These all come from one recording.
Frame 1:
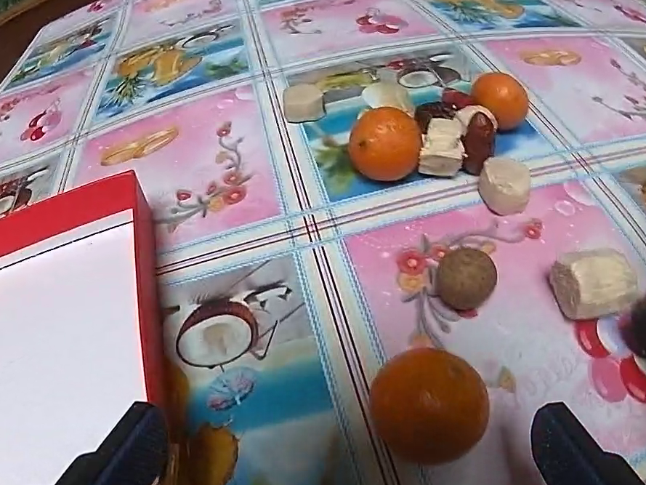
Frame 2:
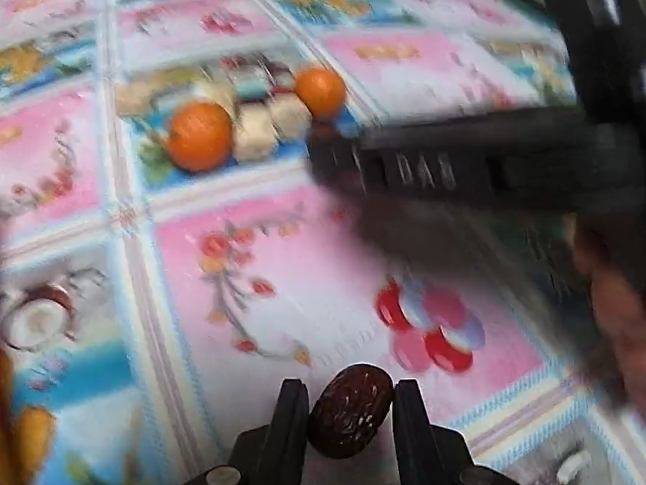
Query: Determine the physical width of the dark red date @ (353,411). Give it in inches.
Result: In reality, the dark red date @ (353,411) is 0.7 inches wide.
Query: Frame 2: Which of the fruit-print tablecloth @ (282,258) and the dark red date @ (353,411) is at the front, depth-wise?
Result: The nearer to the camera, of the fruit-print tablecloth @ (282,258) and the dark red date @ (353,411), is the dark red date.
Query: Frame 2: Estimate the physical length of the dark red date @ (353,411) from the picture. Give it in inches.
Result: The maximum extent of the dark red date @ (353,411) is roughly 1.1 inches.
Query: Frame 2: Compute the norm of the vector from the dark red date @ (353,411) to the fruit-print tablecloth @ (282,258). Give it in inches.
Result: In the real scene, the dark red date @ (353,411) and the fruit-print tablecloth @ (282,258) are separated by 3.2 inches, point to point.
